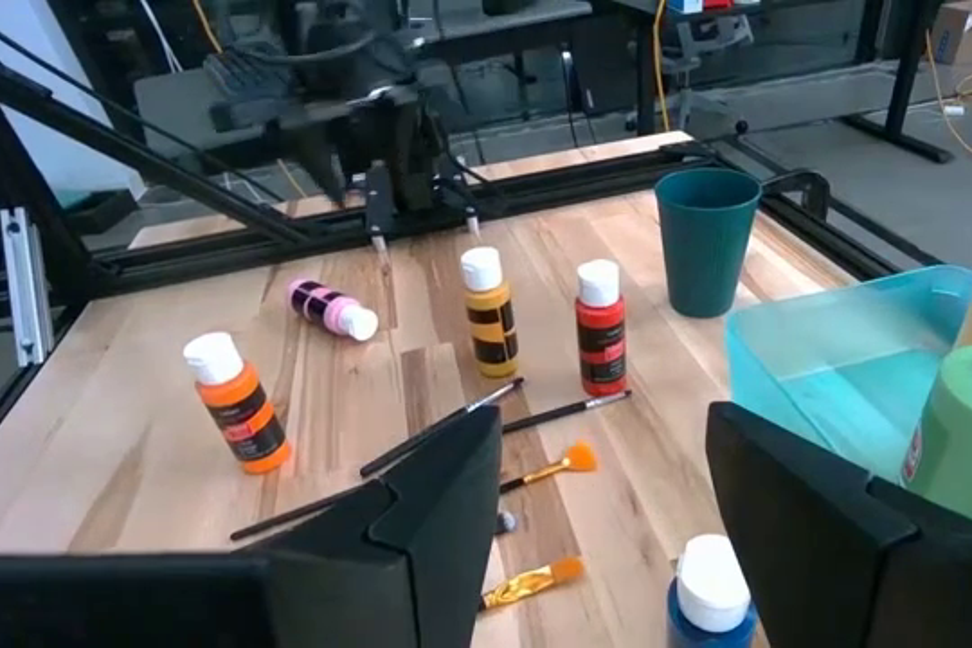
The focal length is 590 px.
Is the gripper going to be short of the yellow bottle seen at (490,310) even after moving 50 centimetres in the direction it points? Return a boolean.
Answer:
False
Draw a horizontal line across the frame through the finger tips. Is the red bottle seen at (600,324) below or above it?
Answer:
Above
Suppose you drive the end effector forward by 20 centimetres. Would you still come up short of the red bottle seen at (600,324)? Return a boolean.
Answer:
True
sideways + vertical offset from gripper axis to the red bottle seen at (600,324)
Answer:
1.6 centimetres right and 8.2 centimetres down
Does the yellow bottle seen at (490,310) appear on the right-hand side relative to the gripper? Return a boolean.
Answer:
False
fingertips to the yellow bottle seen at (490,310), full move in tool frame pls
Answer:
6.1 centimetres left, 8.3 centimetres down and 30.1 centimetres forward
